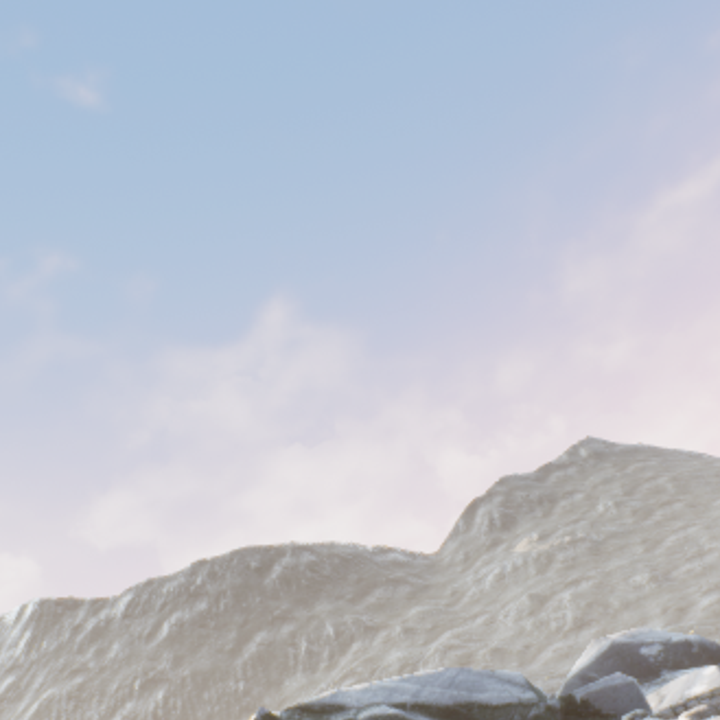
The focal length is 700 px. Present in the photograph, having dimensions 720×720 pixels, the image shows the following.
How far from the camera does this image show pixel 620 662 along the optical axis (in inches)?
1084

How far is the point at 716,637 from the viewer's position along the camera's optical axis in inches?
1868

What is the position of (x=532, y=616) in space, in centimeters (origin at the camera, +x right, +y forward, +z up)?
(1848, 7131, -2782)

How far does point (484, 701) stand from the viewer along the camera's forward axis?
20402 mm

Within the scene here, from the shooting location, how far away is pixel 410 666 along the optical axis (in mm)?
68172

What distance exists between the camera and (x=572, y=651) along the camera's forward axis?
2277 inches

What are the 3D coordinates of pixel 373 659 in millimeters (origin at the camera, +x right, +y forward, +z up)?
(1535, 75510, -34643)

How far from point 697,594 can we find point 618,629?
7829 millimetres

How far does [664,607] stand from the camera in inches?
2364

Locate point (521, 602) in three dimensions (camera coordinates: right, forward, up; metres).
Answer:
(18.43, 76.12, -28.14)

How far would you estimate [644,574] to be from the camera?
71.0 meters

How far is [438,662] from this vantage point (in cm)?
6598

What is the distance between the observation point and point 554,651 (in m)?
59.6
